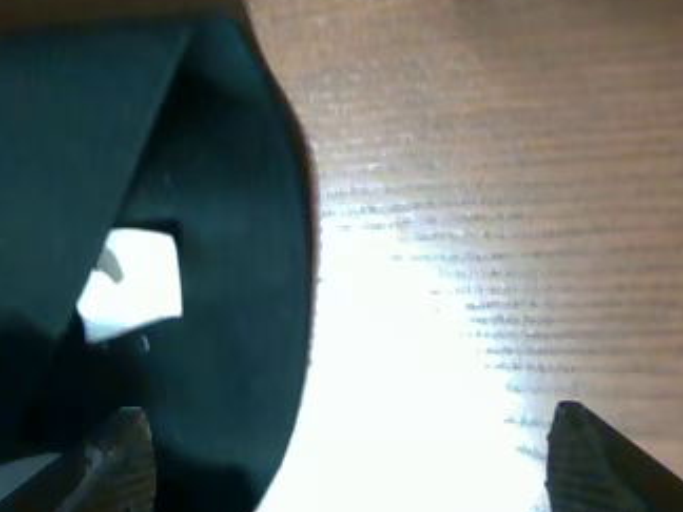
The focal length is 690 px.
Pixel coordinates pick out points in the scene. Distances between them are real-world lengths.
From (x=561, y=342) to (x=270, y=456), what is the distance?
10.1cm

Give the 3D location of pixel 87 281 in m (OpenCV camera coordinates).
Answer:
(-0.076, 0.007, 0.207)

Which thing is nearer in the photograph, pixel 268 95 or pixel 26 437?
pixel 268 95

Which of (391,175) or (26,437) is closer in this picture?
(391,175)

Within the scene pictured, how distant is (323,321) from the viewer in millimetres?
218

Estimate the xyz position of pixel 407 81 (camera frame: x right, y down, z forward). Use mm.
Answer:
(19, -50, 191)

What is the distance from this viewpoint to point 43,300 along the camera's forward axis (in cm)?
20.7

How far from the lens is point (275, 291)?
214 millimetres

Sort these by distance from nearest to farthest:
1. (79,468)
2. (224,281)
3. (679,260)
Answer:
1. (79,468)
2. (679,260)
3. (224,281)

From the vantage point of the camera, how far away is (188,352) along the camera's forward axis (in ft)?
0.743

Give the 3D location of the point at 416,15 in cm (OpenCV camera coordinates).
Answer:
(2.1, -6.7, 18.6)

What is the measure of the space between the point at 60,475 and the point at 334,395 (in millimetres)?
153

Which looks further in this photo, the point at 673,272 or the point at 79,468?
the point at 673,272

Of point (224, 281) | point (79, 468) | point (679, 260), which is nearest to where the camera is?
point (79, 468)

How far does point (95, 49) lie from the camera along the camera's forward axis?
0.186 metres

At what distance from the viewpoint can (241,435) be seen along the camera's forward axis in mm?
232

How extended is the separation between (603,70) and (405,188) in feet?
0.207

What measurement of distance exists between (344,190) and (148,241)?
0.063 metres

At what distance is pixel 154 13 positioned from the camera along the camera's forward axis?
200 millimetres

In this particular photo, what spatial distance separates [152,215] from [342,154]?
6.2cm

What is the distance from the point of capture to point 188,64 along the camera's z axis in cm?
19.8

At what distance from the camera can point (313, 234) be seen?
21.0 centimetres

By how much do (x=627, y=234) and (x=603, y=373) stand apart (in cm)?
4.3
